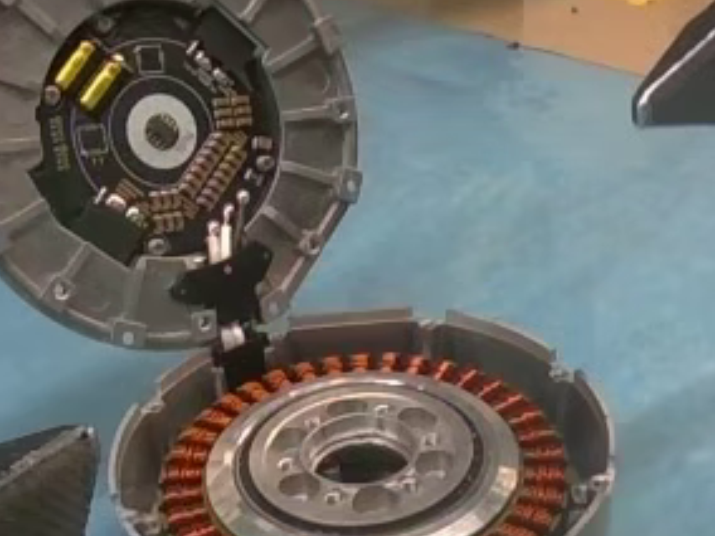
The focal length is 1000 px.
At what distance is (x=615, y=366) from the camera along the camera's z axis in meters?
0.256

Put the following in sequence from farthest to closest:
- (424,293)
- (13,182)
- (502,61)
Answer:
(502,61)
(424,293)
(13,182)

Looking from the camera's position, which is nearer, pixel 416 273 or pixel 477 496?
pixel 477 496

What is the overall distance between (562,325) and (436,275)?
4.6 cm

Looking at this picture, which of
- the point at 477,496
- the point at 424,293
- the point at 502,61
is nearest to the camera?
the point at 477,496

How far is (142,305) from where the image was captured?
20.6 cm

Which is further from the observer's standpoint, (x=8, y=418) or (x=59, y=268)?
(x=8, y=418)

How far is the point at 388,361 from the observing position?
8.42 inches

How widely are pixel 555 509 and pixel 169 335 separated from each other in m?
0.087

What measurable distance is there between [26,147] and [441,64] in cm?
33.3

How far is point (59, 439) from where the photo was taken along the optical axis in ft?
0.310

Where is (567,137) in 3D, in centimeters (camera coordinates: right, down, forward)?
(8.2, -5.1, 40.2)

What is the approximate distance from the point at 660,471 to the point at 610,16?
39.0 centimetres

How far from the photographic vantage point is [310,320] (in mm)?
220

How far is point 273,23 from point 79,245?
0.211 ft

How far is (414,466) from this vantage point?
0.179 metres

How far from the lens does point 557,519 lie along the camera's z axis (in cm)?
16.9

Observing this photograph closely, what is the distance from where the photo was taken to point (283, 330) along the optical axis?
218 millimetres

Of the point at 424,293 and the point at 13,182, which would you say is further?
the point at 424,293

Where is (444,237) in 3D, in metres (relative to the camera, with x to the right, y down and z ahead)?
(0.028, -0.009, 0.327)

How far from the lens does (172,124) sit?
21.2 centimetres

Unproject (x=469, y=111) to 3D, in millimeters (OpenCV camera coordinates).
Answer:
(48, -66, 437)
